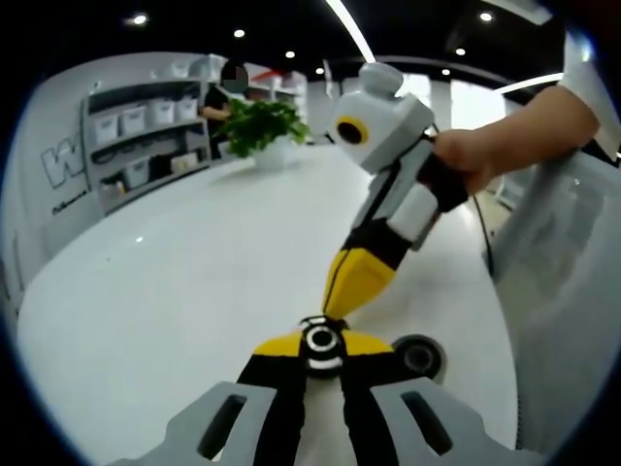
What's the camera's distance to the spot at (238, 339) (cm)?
Roughly 13.9cm from the viewpoint.
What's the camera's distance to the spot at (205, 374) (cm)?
Roughly 10.9cm from the viewpoint.
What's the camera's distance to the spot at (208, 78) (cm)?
Roughly 162.6cm from the viewpoint.
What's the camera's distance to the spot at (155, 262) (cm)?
Roughly 23.5cm from the viewpoint.
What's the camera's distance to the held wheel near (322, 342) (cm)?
Roughly 12.0cm from the viewpoint.
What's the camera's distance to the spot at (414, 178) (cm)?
Roughly 10.9cm from the viewpoint.
